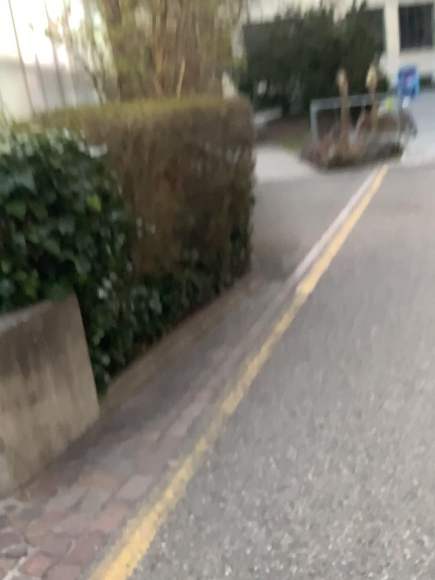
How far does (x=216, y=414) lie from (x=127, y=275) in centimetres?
96

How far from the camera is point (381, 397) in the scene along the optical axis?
3524mm

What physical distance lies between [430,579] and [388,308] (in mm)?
2775

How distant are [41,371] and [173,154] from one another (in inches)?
70.0

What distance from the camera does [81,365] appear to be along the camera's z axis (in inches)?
143

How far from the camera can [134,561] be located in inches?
100.0

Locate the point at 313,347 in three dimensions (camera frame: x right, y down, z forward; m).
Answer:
(0.55, 0.33, 4.36)

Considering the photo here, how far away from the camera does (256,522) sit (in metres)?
2.66

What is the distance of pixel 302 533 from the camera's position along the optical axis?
2.54 metres

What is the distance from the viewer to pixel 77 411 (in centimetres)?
362

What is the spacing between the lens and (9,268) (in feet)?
11.0

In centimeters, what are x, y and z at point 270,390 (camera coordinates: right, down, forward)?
(27, 51, 385)

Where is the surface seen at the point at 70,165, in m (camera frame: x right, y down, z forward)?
(-0.67, -0.57, 3.62)

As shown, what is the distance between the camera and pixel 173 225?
481 cm

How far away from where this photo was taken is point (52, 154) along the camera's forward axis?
3.56 meters
